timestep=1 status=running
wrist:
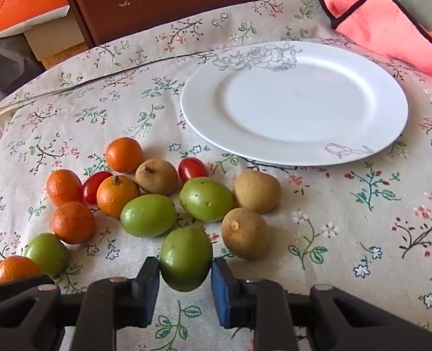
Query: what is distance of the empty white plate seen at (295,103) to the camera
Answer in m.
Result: 0.279m, roughly.
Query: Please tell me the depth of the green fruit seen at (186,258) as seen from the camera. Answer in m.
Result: Approximately 0.138m.
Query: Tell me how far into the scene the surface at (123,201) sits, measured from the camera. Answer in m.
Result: 0.215m.
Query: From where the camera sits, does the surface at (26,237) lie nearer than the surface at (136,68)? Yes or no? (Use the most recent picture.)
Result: Yes.
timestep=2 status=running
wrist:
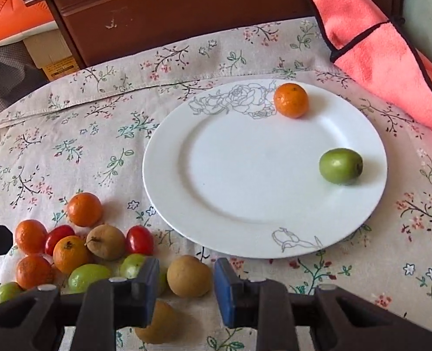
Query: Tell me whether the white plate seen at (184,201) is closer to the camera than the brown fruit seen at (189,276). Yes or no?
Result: No.
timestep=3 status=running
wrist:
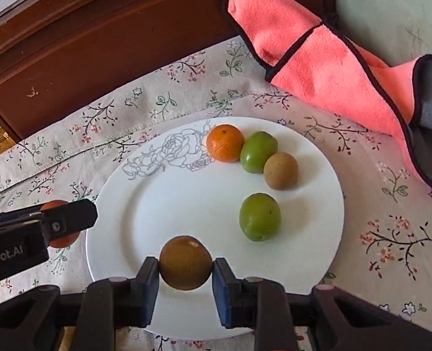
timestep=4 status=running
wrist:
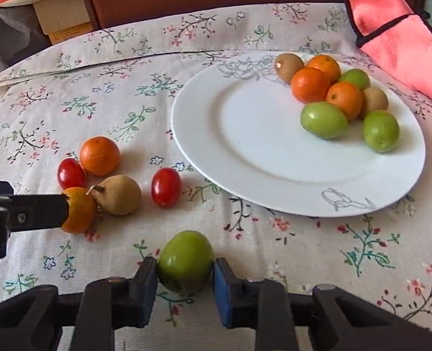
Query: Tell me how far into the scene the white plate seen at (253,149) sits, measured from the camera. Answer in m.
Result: I'd say 0.234m.
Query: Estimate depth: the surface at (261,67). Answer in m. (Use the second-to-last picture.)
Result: Estimated at 0.356m.
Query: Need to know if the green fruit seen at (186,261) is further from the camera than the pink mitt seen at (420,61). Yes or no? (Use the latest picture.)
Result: No.
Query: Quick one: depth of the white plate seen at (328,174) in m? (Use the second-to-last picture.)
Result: It's about 0.243m away.
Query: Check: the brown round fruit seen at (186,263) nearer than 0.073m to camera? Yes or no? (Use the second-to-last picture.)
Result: No.
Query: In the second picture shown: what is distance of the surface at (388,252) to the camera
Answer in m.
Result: Looks like 0.203m.
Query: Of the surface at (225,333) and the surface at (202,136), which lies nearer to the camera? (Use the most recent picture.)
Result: It looks like the surface at (225,333) is nearer.
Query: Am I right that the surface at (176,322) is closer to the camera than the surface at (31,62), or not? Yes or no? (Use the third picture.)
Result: Yes.
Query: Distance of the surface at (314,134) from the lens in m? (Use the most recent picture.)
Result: I'd say 0.236m.
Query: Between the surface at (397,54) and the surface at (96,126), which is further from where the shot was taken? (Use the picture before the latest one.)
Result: The surface at (96,126) is deeper.
